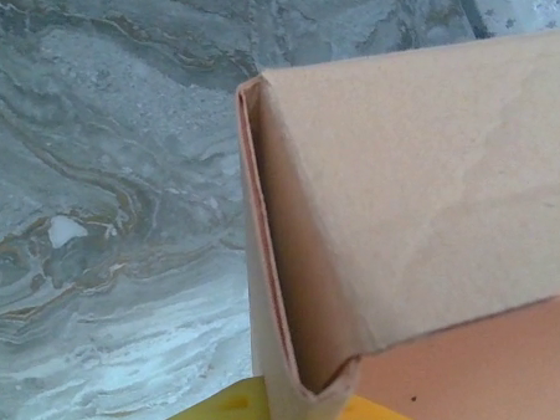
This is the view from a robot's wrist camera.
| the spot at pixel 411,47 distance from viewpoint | 55.4 centimetres |
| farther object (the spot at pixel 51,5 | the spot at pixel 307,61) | The spot at pixel 307,61 |
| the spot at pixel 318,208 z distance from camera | 5.2 centimetres |
